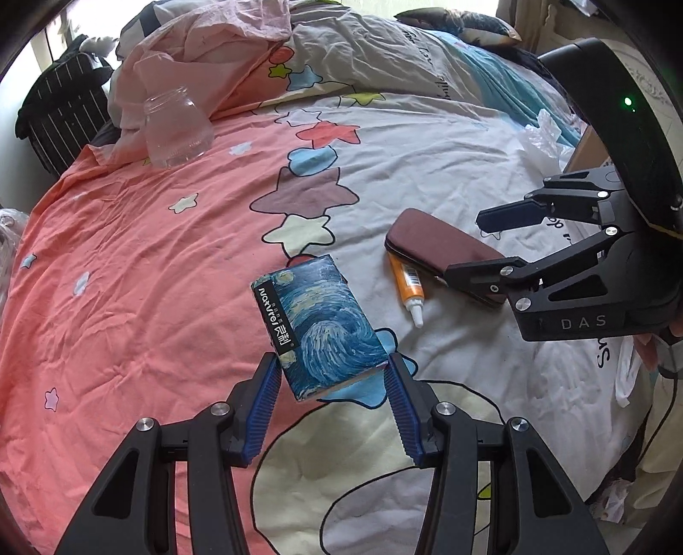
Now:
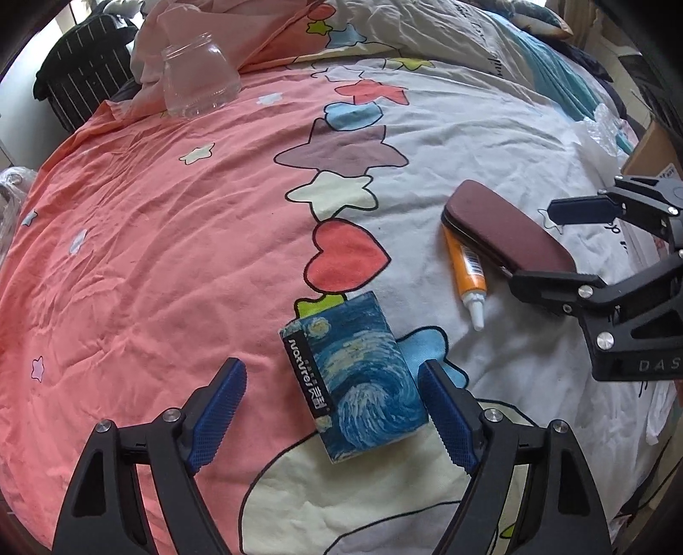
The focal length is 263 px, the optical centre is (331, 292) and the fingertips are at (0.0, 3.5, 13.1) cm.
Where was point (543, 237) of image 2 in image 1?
[475, 246]
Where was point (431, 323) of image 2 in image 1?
[382, 326]
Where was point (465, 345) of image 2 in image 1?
[411, 339]
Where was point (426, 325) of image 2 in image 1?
[378, 328]
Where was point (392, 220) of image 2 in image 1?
[346, 251]
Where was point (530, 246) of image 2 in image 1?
[462, 255]
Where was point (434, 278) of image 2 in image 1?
[382, 292]
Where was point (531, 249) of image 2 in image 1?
[462, 257]
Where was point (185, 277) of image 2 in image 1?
[189, 309]
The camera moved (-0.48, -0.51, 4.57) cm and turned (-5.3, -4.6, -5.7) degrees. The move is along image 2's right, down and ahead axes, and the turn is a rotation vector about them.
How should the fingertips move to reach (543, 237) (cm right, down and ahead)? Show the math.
Match in image 1: (475, 246)
Lens distortion: too large to triangulate
Depth by eye ≈ 12.7 cm
Right of the camera ≈ 13.7 cm
Down from the camera ≈ -3.6 cm
From the fingertips = (right, down, depth) - fingertips = (13.7, -3.6, 12.7) - (0.0, 3.5, 13.1) = (13.7, -7.1, -0.4) cm
Between the fingers? no
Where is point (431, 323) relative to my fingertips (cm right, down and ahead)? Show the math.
Match in image 1: (382, 326)
Lens distortion: too large to triangulate
Depth by eye ≈ 12.9 cm
Right of the camera ≈ 5.2 cm
Down from the camera ≈ 1.6 cm
From the fingertips = (right, down, depth) - fingertips = (5.2, 1.6, 12.9) - (0.0, 3.5, 13.1) = (5.2, -1.9, -0.2) cm
Between the fingers? no
